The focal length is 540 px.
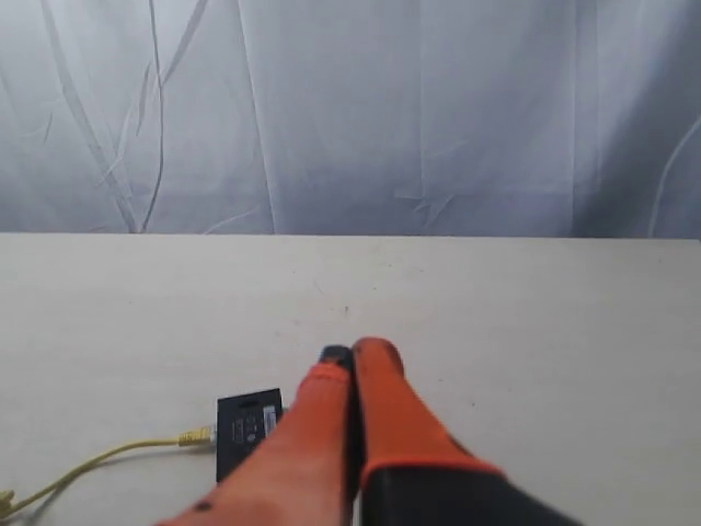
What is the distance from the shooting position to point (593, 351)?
52.9cm

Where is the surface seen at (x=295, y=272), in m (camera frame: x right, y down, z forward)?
(-0.069, 0.041, 0.688)

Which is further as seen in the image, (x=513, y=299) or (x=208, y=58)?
(x=208, y=58)

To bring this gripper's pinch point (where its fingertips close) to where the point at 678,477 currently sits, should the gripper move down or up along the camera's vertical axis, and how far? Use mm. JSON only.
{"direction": "down", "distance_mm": 140}

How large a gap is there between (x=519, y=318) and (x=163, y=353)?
37.5cm

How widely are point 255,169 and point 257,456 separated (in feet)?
2.70

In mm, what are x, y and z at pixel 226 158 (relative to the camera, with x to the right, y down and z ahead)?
(-199, -132, 872)

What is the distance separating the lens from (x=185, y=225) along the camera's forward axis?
3.113ft

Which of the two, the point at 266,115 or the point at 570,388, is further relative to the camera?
the point at 266,115

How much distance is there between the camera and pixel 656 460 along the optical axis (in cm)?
41.4

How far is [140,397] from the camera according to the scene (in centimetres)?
49.9

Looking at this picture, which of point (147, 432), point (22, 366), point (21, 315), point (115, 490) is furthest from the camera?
point (21, 315)

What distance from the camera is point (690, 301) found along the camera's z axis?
0.59 metres

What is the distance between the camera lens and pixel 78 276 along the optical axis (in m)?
0.70

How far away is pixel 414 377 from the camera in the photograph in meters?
0.51

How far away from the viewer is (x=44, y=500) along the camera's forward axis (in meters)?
0.41

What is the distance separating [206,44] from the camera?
2.571ft

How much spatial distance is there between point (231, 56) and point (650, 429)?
0.68m

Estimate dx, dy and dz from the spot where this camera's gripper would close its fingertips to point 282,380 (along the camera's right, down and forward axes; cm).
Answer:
(-6.5, 9.9, 39.1)

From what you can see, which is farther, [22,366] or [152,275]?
[152,275]

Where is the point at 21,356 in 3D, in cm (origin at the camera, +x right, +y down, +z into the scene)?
(-33.7, 12.0, 56.1)

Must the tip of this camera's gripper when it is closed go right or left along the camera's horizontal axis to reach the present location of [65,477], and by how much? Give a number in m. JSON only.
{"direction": "left", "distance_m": 0.222}

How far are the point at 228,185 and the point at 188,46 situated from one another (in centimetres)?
22.1

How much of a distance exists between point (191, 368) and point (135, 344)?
0.264 feet

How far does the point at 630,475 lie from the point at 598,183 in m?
0.50

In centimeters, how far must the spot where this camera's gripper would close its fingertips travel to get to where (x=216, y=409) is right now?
39.8

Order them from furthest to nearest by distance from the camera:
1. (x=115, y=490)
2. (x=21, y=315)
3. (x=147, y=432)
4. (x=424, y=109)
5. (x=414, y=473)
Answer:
(x=424, y=109)
(x=21, y=315)
(x=147, y=432)
(x=115, y=490)
(x=414, y=473)
